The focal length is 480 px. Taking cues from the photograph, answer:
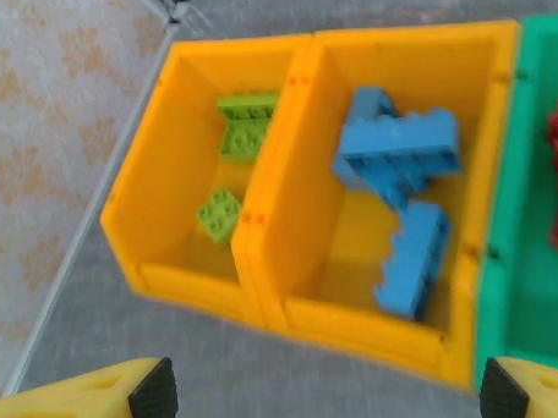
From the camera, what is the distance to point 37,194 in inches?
19.69

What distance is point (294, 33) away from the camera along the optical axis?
41.5cm

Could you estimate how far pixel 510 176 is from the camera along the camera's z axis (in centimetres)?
20.2

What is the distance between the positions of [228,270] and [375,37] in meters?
0.19

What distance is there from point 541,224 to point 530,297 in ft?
0.14

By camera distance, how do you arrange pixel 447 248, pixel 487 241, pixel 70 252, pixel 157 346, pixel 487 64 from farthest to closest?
pixel 70 252, pixel 157 346, pixel 447 248, pixel 487 64, pixel 487 241

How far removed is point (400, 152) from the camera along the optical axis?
252 millimetres

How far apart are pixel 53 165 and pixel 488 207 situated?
0.44 m

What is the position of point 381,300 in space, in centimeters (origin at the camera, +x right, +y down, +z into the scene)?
(5.6, 5.0, 25.9)

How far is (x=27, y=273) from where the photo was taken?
1.658 ft

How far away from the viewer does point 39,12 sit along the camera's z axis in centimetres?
47.1

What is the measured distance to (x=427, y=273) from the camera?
0.26 m

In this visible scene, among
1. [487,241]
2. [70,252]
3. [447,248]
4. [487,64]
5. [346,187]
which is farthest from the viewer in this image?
[70,252]

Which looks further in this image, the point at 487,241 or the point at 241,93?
the point at 241,93

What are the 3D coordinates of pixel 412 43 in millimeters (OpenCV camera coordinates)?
(74, -92, 256)

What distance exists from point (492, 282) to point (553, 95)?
12.4cm

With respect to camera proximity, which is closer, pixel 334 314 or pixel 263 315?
pixel 334 314

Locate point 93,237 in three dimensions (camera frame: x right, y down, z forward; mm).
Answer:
(-165, 26, 447)

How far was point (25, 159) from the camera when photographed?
0.48 metres

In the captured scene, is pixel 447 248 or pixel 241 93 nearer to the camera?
pixel 447 248

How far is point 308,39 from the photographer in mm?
292

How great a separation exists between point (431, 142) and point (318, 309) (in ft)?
0.36

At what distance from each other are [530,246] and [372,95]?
134 mm
